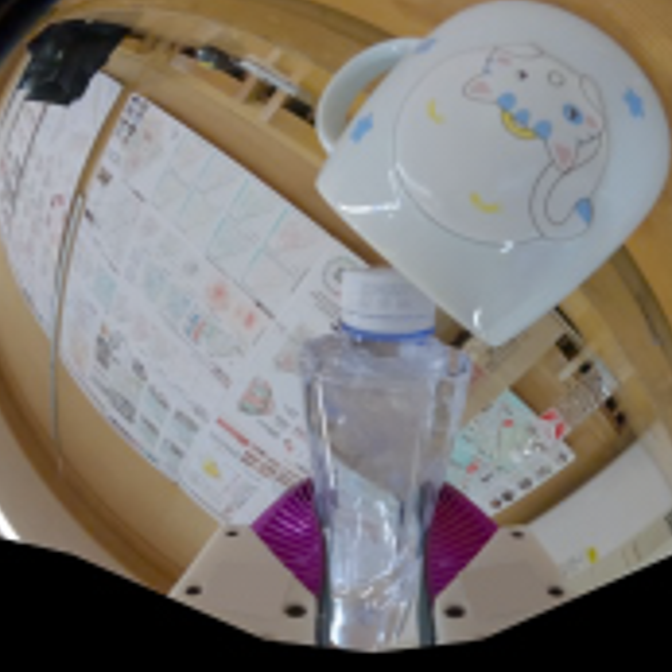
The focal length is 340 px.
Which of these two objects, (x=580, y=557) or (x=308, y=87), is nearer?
(x=308, y=87)

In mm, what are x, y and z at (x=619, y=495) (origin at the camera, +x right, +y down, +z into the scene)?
(715, 412, 560)

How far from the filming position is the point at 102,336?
1007 millimetres

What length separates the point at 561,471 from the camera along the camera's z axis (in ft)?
2.475

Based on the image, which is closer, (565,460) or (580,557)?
(580,557)

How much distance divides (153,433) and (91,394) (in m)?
0.407

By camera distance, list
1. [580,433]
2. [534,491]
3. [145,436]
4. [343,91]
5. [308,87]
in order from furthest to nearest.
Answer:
[145,436] → [534,491] → [580,433] → [308,87] → [343,91]

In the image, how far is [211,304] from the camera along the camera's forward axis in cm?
82.5

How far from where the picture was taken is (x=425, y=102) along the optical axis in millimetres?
61

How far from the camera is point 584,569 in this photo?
49.8 centimetres

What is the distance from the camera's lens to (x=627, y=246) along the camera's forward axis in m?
0.144

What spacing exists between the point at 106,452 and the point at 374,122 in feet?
5.857

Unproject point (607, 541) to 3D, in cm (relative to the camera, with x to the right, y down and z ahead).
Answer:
(64.5, 50.7, 49.5)

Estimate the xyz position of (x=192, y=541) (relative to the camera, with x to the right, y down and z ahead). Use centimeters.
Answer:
(-76.8, 103.0, 137.7)

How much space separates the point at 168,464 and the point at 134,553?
1.028 m

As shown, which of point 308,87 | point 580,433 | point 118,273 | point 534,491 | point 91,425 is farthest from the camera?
point 91,425

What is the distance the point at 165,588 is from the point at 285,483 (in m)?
1.423

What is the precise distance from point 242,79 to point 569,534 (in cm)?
140.6

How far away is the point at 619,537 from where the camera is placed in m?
0.470

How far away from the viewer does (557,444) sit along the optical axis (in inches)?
28.58

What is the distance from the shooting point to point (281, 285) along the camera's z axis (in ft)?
2.470

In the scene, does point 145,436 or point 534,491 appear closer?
point 534,491

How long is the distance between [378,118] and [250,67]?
47.7cm
